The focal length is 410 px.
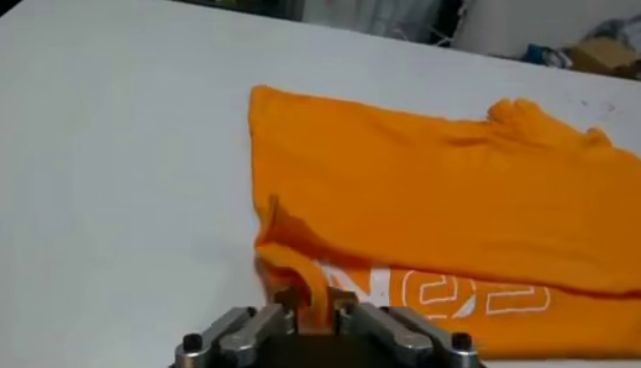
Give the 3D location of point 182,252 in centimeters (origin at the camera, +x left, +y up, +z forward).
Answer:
(9.6, -4.7, 27.2)

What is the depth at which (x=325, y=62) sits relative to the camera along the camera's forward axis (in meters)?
0.583

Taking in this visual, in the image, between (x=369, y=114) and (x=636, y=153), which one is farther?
(x=636, y=153)

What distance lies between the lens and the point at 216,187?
0.331 meters

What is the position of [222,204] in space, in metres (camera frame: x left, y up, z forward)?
(0.078, -0.016, 0.317)

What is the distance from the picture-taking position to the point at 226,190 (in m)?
0.331

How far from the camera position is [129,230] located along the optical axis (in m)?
0.275

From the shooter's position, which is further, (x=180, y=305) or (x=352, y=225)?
(x=352, y=225)

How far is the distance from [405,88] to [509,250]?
0.298m

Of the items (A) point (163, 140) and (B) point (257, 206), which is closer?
(B) point (257, 206)

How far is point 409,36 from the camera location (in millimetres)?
2195

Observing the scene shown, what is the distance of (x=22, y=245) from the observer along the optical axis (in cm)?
24.6

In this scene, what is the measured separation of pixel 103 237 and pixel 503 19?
246.6cm

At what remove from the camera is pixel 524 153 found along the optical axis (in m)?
0.497

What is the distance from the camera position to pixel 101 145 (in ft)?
1.109

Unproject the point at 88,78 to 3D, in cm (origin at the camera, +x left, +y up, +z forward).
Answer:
(24.4, 11.1, 41.4)

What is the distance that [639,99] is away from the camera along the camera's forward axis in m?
0.779

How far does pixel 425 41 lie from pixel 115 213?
215.4 centimetres

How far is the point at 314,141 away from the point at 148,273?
0.217 m

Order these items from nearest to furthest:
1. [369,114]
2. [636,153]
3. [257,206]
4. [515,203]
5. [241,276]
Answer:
[241,276], [257,206], [515,203], [369,114], [636,153]

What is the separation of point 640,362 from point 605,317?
33 millimetres

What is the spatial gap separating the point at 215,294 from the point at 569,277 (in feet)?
0.928

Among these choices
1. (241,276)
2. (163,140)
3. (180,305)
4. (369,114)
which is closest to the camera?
(180,305)
